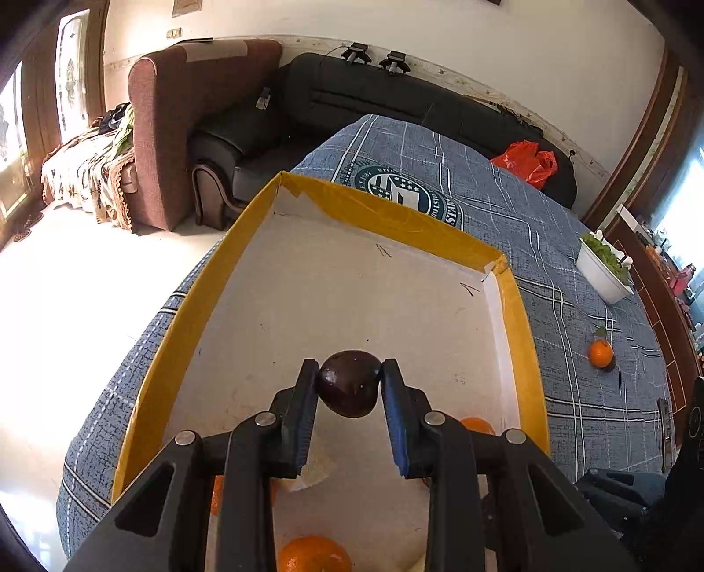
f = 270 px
What's the distance to the plum at 349,389 from the camera position? (Unit: inches) Answer in JSON.
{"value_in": 4.2}
Calculate the distance from point 135,348 to point 513,263. (Unit: inches) Answer in JSON.
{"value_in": 15.8}
does point 328,66 sit further than 20 inches away from the lens
Answer in JSON.
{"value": true}
Does point 449,287 or point 250,232 sit farther from the camera? Answer in JSON.
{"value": "point 449,287"}
Which lies at a shorter distance from the camera: point 176,220 or point 135,348? Answer in JSON.
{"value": "point 135,348"}
